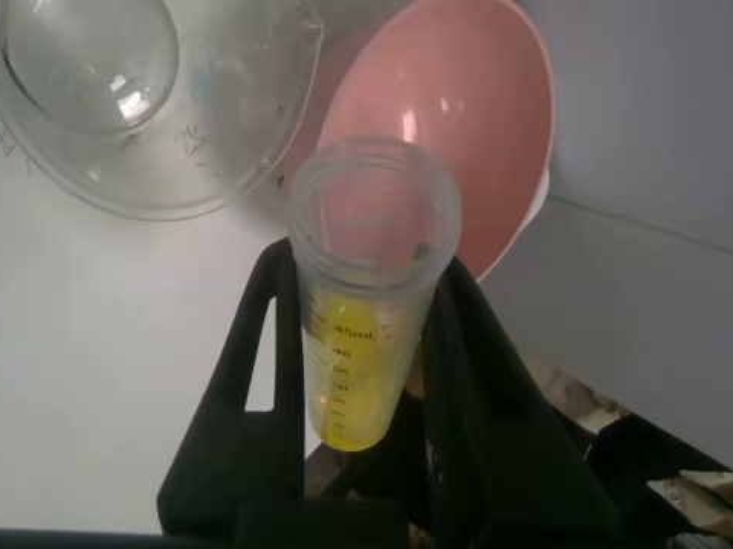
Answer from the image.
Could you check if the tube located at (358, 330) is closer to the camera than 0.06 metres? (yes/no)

No

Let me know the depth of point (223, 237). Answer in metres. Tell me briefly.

Point (223, 237) sits 0.260 metres from the camera.

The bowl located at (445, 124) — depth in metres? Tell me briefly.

The depth of the bowl located at (445, 124) is 0.292 metres.

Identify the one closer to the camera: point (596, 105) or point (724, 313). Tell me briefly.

For point (596, 105) versus point (724, 313), closer to the camera is point (596, 105).

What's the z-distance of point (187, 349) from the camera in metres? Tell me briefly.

Looking through the camera, point (187, 349) is about 0.273 metres away.

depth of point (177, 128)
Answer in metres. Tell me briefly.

In camera coordinates, point (177, 128) has a depth of 0.224 metres.

